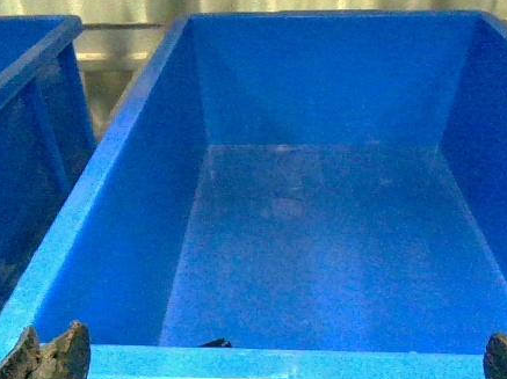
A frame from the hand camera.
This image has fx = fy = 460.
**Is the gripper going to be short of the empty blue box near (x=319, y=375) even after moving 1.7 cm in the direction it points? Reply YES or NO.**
YES.

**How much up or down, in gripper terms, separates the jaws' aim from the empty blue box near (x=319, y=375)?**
5.3 cm down.

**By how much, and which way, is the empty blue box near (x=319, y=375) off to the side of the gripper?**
1.7 cm to the right.

